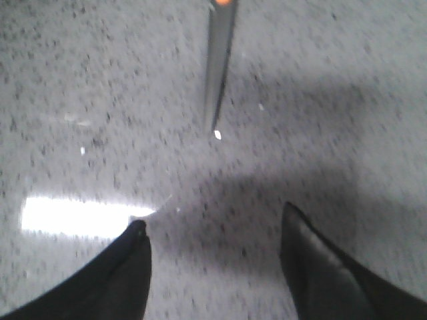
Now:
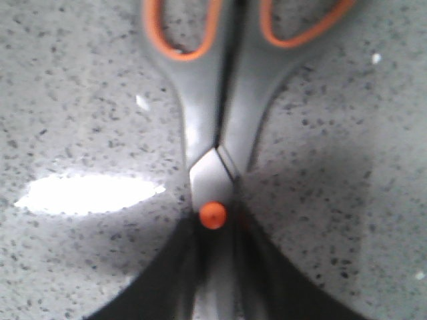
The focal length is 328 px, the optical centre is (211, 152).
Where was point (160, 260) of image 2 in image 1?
on the gripper
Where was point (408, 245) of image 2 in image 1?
[352, 32]
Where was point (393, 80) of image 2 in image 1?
out of view
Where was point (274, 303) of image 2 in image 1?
on the gripper
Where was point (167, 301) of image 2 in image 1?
on the gripper
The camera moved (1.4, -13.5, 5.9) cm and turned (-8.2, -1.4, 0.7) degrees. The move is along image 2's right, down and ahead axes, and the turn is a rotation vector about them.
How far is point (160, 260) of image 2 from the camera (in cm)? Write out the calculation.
Match in image 1: it moves with the camera, so can't triangulate
Depth by eye ~ 8.5 cm
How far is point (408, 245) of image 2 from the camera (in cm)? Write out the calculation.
Match in image 1: (352, 32)
Lens distortion: small
With the camera's turn undone = (352, 32) rotated by (8.2, 1.4, -0.7) degrees = (370, -28)
Parallax in y = -28 - 245 = -273 px
Pixels from centre = -28 - 152 = -180 px
Depth = (focal length * move down - pixels from centre * move ahead) / parallax = (328 * (-13.5) - (-180) * 5.9) / (-273) = (-4428 - (-1062)) / (-273) = -3366 / (-273) = 12.3 cm
